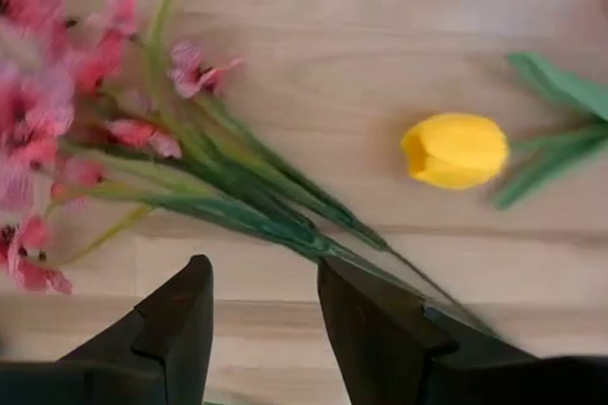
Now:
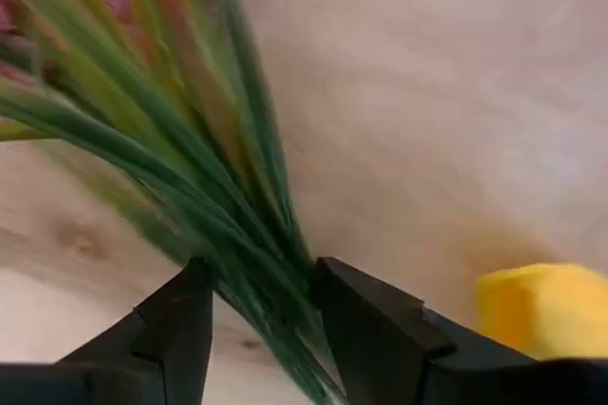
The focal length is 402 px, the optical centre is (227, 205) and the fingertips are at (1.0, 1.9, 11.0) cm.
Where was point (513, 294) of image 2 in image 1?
[416, 146]
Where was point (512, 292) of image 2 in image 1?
[415, 145]
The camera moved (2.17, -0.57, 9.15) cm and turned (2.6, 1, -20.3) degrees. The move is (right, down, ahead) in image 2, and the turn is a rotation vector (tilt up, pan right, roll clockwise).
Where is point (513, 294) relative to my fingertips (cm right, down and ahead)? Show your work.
In image 1: (416, 146)
Lens distortion: small
Corrected for the turn = (416, 146) rotated by (-2.6, -1, 20.3) degrees = (413, 232)
Parallax in x = 413 − 513 = -100 px
Pixels from centre = 413 − 227 = 186 px
Depth = (focal length × move right − pixels from centre × move ahead) ÷ parallax = (402 × 2.17 − 186 × 9.15) ÷ (-100) = (872.34 − 1701.9) ÷ (-100) = -829.56 ÷ (-100) = 8.3 cm
Right of the camera = (x − centre x) × depth ÷ focal length = (513 − 227) × 8.3 ÷ 402 = 5.9 cm
Down from the camera = (y − centre y) × depth ÷ focal length = (294 − 205) × 8.3 ÷ 402 = 1.8 cm
From the fingertips = (right, down, depth) − fingertips = (5.9, 1.8, 8.3) − (1.0, 1.9, 11.0) = (4.9, -0.1, -2.7) cm
Would closing now pinch that exact spot? maybe
